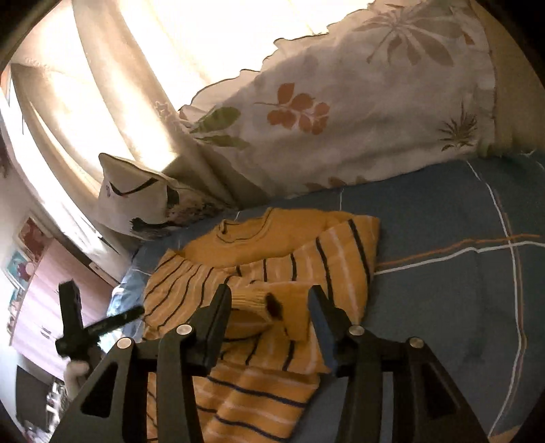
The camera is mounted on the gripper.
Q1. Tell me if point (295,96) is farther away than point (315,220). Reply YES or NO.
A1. NO

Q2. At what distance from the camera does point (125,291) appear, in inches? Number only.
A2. 20.4

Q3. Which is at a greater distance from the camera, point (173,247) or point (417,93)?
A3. point (173,247)

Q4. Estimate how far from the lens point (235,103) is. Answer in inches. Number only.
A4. 9.5

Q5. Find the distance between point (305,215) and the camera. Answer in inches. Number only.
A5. 11.3

